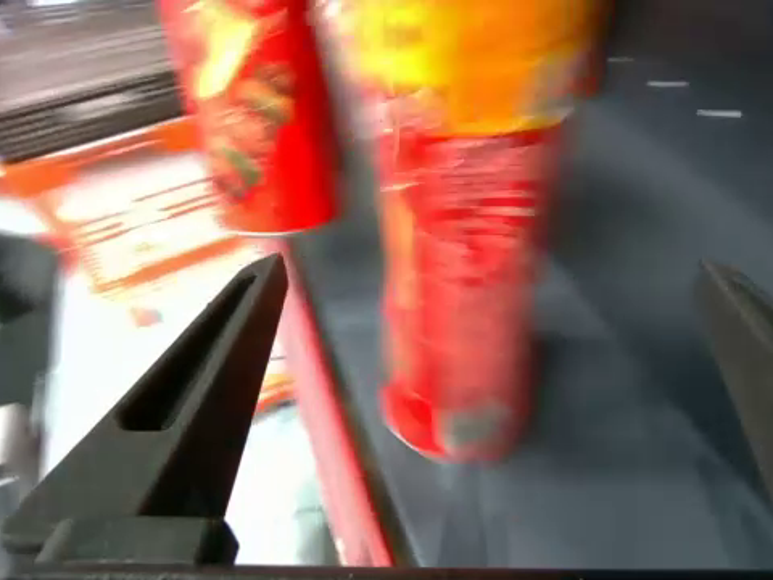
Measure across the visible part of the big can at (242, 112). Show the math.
Real size ≈ 6.2 cm
Endpoints: (197, 123), (325, 94)
Apparent size = √((325 - 197)² + (123 - 94)²) = 131 px
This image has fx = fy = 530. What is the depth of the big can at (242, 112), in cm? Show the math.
Depth = focal length · real size / apparent size = 530 · 6.2 / 131 = 25.1 cm
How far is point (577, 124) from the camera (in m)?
0.458
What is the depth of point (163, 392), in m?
0.083
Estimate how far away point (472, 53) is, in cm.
15.1
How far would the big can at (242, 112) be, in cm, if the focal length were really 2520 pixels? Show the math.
Depth = focal length · real size / apparent size = 2520 · 6.2 / 131 = 119.3 cm
